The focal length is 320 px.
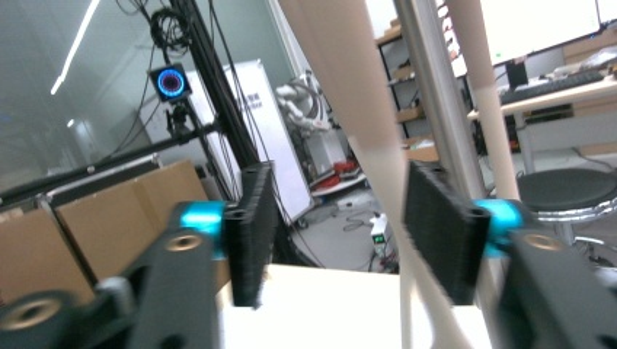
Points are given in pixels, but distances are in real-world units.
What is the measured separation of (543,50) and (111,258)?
2.281 meters

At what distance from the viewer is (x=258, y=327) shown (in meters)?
0.502

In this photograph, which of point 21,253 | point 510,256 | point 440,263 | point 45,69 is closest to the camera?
point 510,256

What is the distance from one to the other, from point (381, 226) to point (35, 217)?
176.5cm

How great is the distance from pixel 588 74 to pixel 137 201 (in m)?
2.202

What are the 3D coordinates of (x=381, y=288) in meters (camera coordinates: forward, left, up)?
(0.485, -0.113, -0.177)

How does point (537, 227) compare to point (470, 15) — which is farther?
point (470, 15)

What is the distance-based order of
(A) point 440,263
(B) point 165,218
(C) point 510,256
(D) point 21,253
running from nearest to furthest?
1. (C) point 510,256
2. (A) point 440,263
3. (D) point 21,253
4. (B) point 165,218

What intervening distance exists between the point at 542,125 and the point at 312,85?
1.875 meters

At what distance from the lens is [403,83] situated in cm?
297.1

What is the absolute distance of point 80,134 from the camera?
2.284 metres

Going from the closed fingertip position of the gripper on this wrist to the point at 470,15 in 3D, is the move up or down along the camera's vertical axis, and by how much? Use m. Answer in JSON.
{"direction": "up", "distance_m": 0.099}

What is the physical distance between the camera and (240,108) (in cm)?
145.2

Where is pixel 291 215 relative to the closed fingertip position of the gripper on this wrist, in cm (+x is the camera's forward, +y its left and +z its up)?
(237.4, 14.2, -32.5)

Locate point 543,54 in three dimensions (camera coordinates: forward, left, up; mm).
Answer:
(1865, -1396, 710)

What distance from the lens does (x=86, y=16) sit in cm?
238.6

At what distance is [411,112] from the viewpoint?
2.927m

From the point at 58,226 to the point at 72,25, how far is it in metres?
1.634

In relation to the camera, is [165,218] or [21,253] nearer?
[21,253]

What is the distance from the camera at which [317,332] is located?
445 millimetres

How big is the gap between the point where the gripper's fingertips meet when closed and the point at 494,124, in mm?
149

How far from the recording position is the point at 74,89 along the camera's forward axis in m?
2.288

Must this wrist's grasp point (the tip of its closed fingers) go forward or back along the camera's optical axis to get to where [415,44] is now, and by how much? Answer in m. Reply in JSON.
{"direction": "forward", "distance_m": 0.042}

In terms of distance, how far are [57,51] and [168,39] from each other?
159.4cm

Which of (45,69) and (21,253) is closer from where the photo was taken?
(21,253)

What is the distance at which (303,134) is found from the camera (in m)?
2.992

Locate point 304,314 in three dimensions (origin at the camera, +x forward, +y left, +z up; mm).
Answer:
(494, 6, -221)
